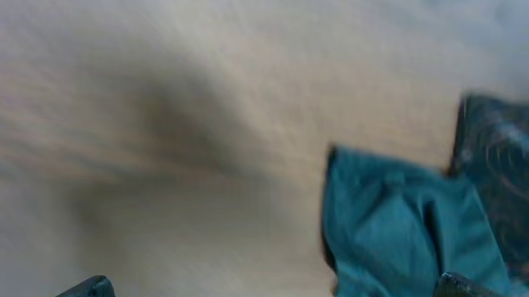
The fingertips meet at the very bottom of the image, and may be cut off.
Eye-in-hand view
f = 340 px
Please report the distance between the lens and the dark garment located at <408, 233>.
11.3 inches
how far left-right is the dark garment located at <408, 233> relative to the hand
Right 4.5 inches
